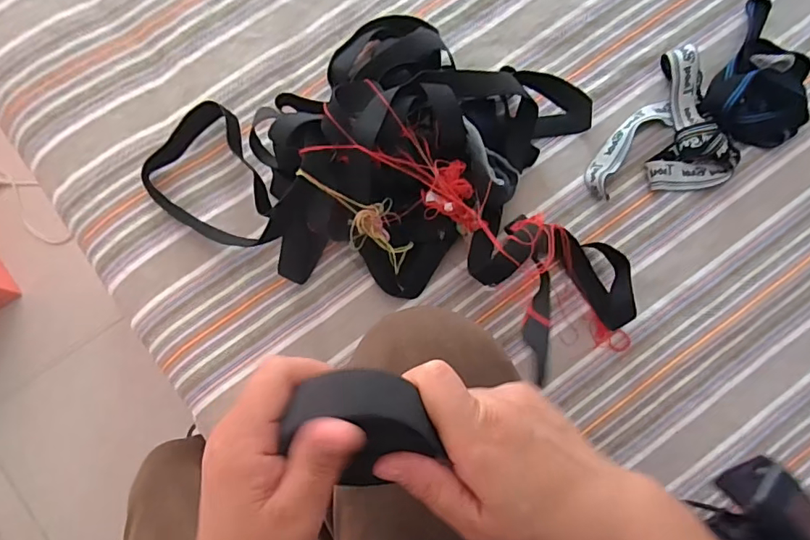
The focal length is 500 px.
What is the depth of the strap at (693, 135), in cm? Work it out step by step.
Opposite edges: (590, 163), (739, 163)
Physical span ≈ 16.7 cm
Span in the image = 739 - 590 = 149 px
Distance = focal length * physical span / span in the image = 500 * 16.7 / 149 = 56.0 cm
